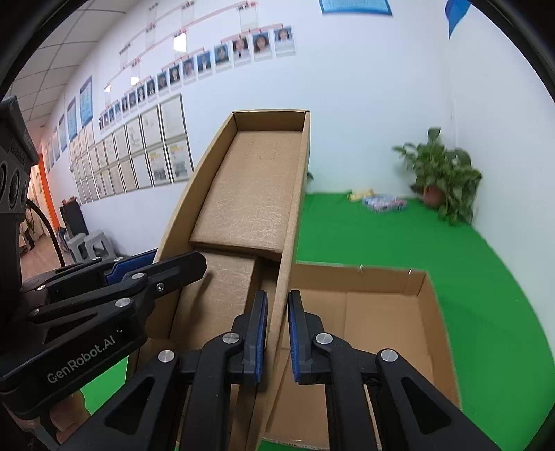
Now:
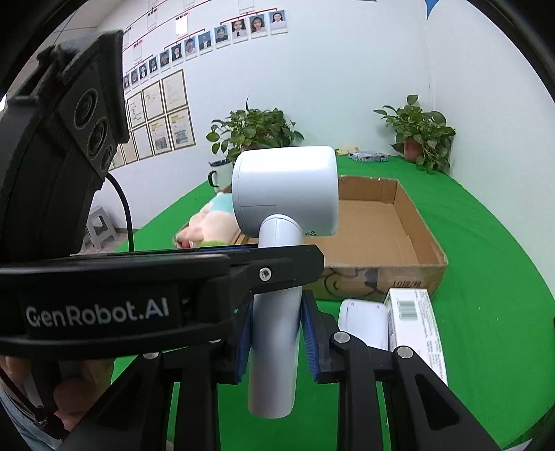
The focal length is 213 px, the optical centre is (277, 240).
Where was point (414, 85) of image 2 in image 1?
[435, 115]
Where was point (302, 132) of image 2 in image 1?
[312, 172]
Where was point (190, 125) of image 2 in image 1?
[189, 157]
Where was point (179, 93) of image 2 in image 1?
[177, 120]
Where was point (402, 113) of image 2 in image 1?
[424, 151]
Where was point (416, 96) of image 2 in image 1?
[438, 130]
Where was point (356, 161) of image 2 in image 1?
[371, 212]
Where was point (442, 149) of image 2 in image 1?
[467, 197]
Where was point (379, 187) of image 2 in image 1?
[403, 279]
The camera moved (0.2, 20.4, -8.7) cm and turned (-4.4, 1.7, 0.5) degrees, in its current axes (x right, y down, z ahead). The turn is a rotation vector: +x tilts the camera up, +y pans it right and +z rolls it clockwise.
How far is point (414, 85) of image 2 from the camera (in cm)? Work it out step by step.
In image 1: (435, 115)
Lens distortion: too large to triangulate
Depth by eye ≈ 83.1 cm
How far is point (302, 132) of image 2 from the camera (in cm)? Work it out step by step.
In image 1: (312, 172)
Lens distortion: too large to triangulate
Depth by eye ≈ 124.5 cm
